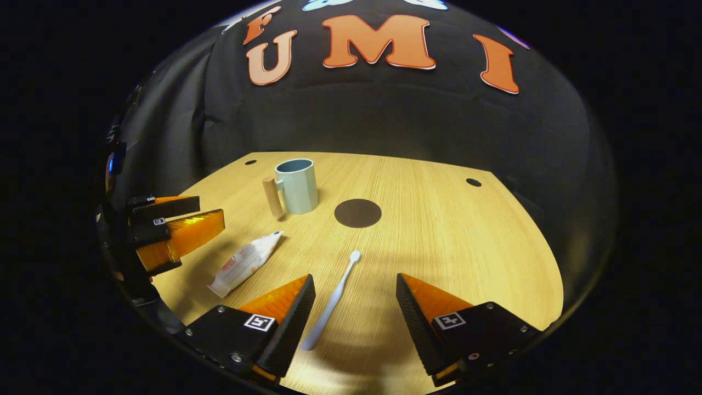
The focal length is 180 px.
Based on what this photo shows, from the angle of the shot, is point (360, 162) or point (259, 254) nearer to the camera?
point (259, 254)

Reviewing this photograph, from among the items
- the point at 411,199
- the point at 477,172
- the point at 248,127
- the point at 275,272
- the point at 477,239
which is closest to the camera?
the point at 275,272

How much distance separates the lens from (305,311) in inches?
4.02

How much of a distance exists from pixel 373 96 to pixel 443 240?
519 millimetres

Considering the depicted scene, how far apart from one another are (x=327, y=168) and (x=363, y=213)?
25.9 centimetres

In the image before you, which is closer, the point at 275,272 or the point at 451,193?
the point at 275,272

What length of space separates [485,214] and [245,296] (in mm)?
485

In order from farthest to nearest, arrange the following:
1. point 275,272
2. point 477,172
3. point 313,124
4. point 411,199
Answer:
1. point 313,124
2. point 477,172
3. point 411,199
4. point 275,272

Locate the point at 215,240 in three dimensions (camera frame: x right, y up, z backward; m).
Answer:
(-0.271, -0.085, -0.259)

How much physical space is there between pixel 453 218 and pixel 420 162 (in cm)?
33.0

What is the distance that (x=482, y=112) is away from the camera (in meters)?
0.374

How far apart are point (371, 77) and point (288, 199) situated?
49.6 cm

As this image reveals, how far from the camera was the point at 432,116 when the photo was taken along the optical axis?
1.505 feet

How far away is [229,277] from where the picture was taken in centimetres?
17.7

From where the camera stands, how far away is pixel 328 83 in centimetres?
47.4

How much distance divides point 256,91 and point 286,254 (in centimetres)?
79.3

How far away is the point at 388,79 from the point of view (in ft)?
1.364

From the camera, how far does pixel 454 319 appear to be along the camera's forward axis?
0.058 m

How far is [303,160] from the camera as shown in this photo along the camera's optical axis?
13.64 inches

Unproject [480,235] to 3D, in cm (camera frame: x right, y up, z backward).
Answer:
(24.3, -7.1, -26.2)

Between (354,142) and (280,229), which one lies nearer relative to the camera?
(280,229)

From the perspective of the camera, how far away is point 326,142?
64.4cm

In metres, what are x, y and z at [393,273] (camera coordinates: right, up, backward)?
(0.056, -0.110, -0.217)
